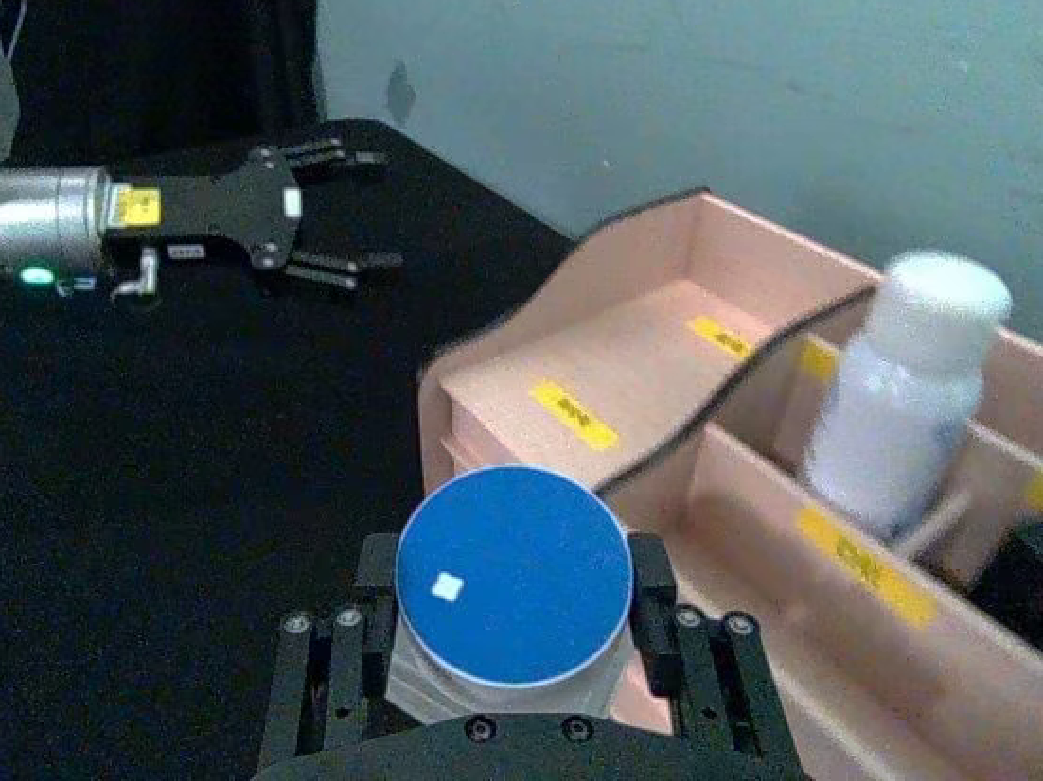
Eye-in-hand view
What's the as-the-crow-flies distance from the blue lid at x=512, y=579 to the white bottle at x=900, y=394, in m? approx 0.160 m
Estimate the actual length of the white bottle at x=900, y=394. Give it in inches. Around 3.8 in long.
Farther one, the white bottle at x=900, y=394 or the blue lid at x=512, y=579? The white bottle.
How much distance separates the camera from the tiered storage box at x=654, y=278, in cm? 42.1 cm, roughly.
